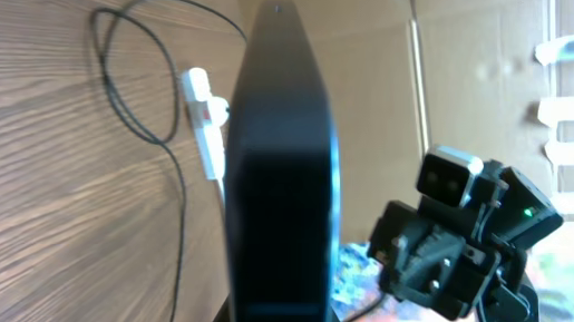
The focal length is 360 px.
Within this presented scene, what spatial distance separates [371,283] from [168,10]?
896 millimetres

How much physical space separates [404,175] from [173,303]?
703mm

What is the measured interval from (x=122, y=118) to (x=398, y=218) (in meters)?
0.37

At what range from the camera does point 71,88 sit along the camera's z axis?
403 mm

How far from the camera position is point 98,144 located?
0.43 m

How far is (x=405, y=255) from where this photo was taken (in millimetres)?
277

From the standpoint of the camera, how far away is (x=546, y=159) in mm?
915

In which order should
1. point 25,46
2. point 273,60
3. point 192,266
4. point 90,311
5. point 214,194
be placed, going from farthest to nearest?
point 214,194 → point 192,266 → point 90,311 → point 25,46 → point 273,60

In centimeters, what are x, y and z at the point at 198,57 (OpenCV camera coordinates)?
(-17.5, -20.5, 71.4)

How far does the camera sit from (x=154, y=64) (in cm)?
56.4

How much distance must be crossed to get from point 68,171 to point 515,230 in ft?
1.50

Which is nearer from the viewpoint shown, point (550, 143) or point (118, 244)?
point (118, 244)

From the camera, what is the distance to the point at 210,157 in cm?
66.9

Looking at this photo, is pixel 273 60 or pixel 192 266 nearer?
pixel 273 60

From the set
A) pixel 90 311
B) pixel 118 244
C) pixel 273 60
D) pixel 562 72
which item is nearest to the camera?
pixel 273 60

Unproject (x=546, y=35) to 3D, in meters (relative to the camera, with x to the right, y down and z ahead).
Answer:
(0.611, -0.297, 0.848)

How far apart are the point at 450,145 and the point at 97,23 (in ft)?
2.79

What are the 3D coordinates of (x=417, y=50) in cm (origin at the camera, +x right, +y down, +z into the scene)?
(33.1, -28.0, 91.8)

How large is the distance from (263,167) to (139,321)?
50.2 cm

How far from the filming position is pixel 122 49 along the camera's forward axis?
49.3 cm

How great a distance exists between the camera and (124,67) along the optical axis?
49.4cm

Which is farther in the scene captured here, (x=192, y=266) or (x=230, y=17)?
(x=230, y=17)

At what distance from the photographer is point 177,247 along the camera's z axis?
0.56 meters
